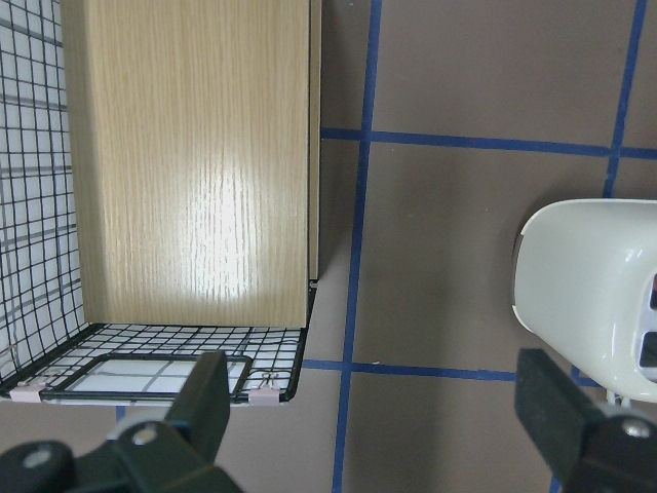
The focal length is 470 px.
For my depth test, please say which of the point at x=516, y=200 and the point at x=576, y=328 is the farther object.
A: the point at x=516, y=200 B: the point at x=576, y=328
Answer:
A
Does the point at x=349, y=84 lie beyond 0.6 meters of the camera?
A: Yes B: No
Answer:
B
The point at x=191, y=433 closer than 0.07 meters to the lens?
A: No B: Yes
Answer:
A
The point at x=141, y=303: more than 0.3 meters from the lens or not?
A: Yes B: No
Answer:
A
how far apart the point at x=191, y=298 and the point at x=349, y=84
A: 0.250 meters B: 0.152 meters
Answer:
A
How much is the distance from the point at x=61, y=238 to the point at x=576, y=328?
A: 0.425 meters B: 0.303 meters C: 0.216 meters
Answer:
A
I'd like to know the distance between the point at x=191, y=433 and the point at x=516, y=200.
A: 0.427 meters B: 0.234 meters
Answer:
A
